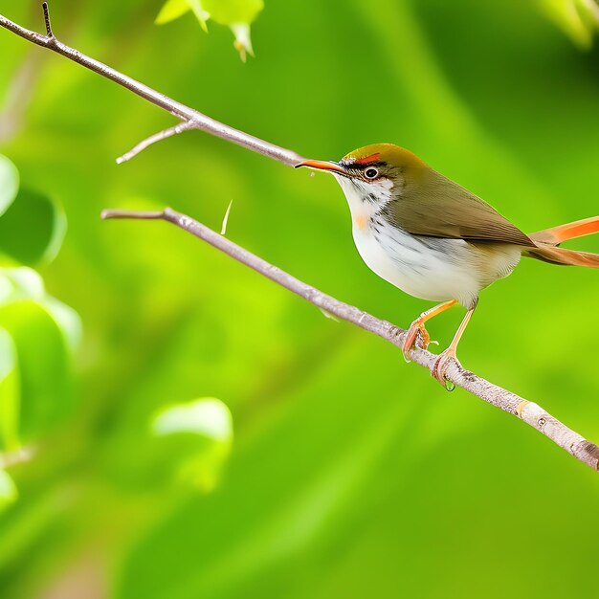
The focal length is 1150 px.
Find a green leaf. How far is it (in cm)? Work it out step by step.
Pixel: (195, 440)
Edges: (191, 402), (200, 490)
Span in pixels = √((200 − 191)² + (490 − 402)²) = 88 px
True span ≈ 3.5 cm
Distance from the camera = focal length × true span / span in pixels = 1150 × 3.5 / 88 = 45.7 cm
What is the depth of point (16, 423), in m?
0.449
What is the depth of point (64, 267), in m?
0.459
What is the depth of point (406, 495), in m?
0.447
